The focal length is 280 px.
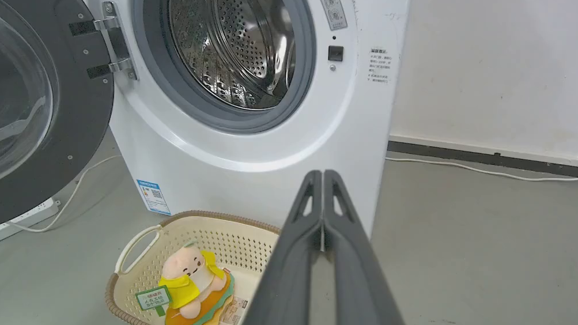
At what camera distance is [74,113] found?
518 mm

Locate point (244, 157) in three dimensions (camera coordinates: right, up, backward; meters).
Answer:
(-0.090, 0.012, -0.594)

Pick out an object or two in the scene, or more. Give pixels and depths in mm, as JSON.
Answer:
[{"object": "door", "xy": [11, 95], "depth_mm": 440}]

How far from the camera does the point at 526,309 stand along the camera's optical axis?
533 millimetres

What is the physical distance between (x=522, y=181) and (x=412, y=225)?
454 millimetres

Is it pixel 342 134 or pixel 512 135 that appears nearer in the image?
pixel 342 134

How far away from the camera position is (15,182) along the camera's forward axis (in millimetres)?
494

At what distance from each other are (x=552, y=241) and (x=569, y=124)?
0.386 m

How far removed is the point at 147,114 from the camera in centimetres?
61.7

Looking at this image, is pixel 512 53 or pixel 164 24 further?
pixel 512 53

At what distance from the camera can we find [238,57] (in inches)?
33.18

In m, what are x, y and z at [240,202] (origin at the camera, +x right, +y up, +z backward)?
(-0.110, -0.090, -0.656)

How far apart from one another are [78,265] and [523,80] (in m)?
1.297

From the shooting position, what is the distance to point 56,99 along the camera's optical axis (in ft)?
1.603

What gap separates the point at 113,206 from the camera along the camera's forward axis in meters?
0.898

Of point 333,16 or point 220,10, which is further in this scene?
point 220,10

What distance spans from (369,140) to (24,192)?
0.594 meters

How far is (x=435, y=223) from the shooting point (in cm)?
74.5
